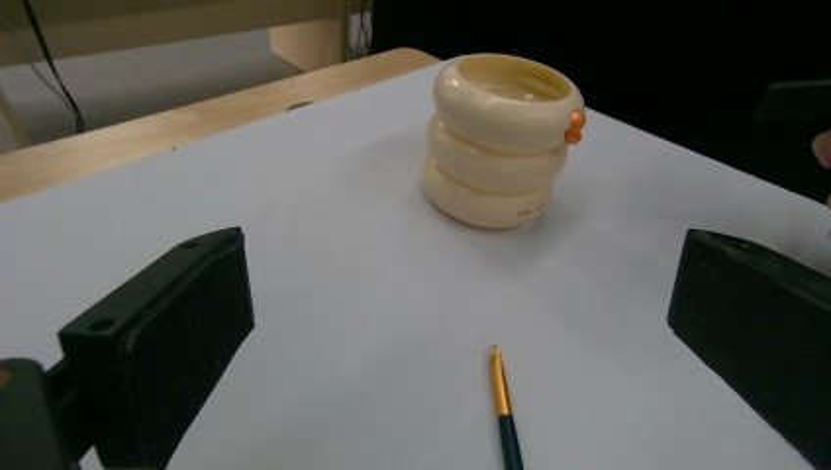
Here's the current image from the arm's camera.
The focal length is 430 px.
Tell which is farther away: the pen or the holder. Answer in a sentence.

From the camera's viewpoint, the farther of the pen and the holder is the holder.

Would the holder go between two walls 20 centimeters apart? (Y/N)

Y

